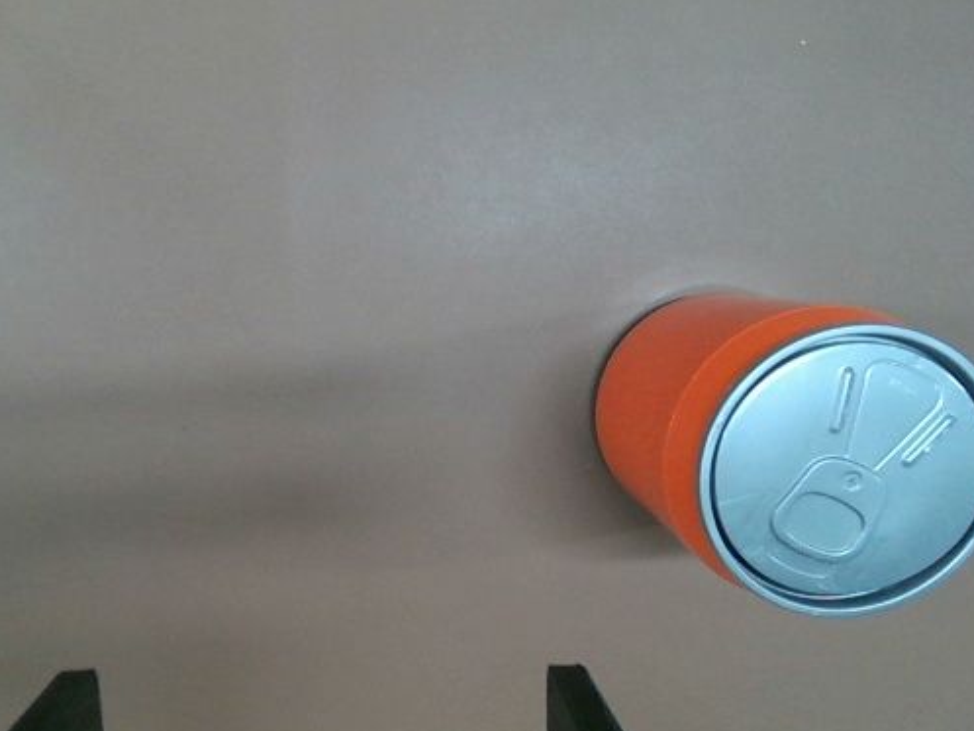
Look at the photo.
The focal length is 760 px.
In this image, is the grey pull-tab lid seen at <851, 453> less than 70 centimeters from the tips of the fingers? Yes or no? Yes.
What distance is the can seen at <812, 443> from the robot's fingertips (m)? Distance is 0.354 meters.
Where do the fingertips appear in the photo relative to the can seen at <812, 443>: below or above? The fingertips appear below the can seen at <812, 443> in the photo.
